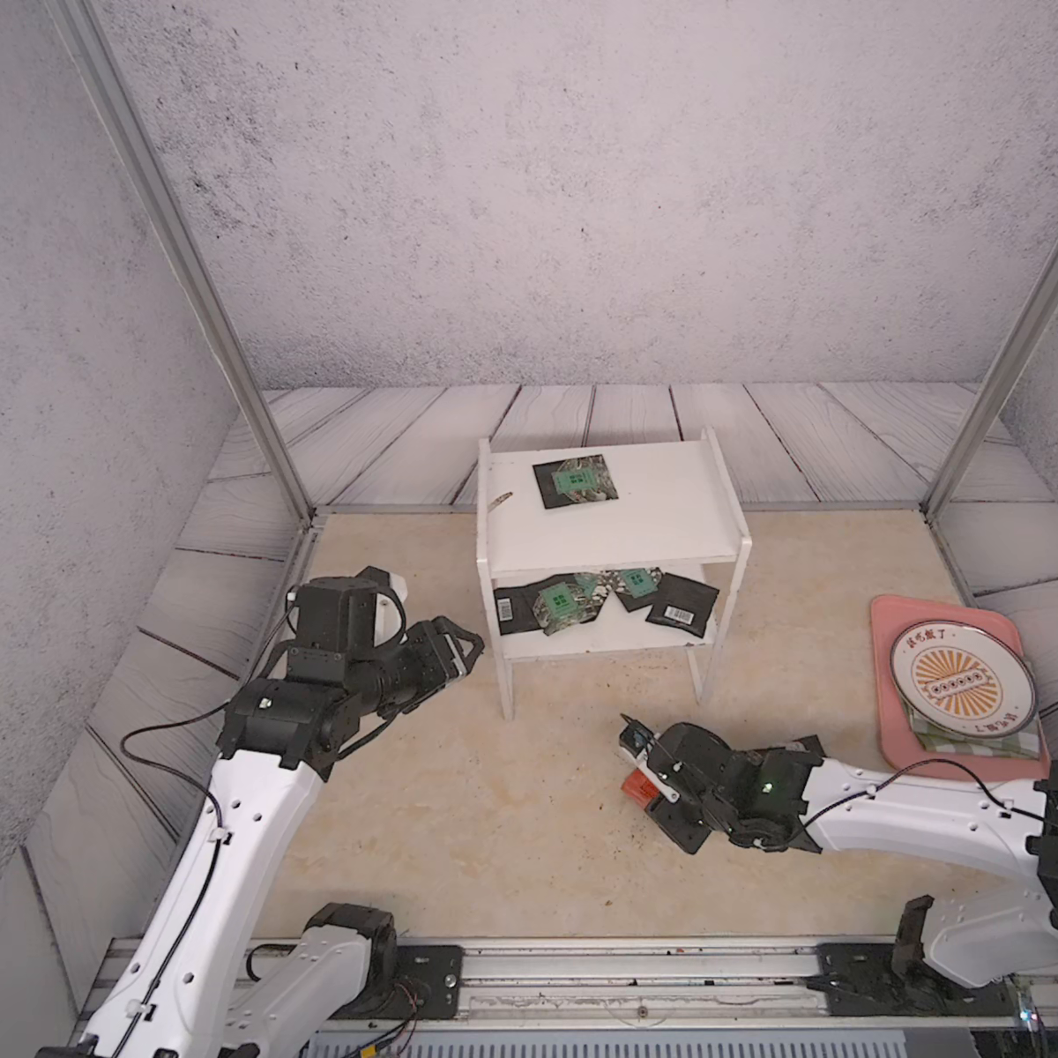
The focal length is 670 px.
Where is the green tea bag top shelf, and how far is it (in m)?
(580, 479), 0.800 m
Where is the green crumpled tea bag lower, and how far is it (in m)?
(576, 600), 0.887 m
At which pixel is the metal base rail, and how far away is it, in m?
(523, 999), 0.739 m
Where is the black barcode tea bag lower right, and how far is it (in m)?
(677, 603), 0.883 m
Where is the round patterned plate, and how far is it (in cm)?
(959, 677), 98.6 cm
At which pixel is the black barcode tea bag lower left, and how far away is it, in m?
(513, 607), 0.891 m
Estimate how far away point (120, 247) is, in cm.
79.5
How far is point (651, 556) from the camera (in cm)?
72.4
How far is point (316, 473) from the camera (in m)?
1.219
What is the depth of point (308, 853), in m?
0.843
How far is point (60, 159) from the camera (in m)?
0.706
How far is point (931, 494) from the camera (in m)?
1.246
